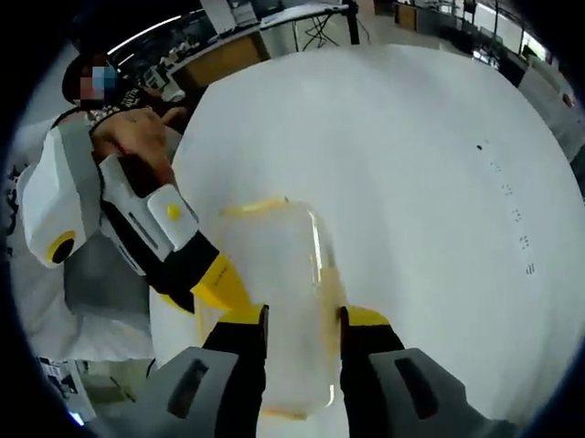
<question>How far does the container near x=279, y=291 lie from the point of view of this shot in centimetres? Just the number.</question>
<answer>19.9</answer>
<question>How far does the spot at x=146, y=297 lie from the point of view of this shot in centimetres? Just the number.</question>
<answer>24.1</answer>
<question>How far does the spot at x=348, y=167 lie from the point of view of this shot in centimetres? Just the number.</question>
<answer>23.5</answer>
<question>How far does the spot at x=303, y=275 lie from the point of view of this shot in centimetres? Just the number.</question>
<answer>20.0</answer>
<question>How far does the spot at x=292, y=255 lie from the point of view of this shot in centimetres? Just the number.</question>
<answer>21.1</answer>
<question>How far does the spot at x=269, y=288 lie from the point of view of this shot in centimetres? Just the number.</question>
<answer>20.3</answer>
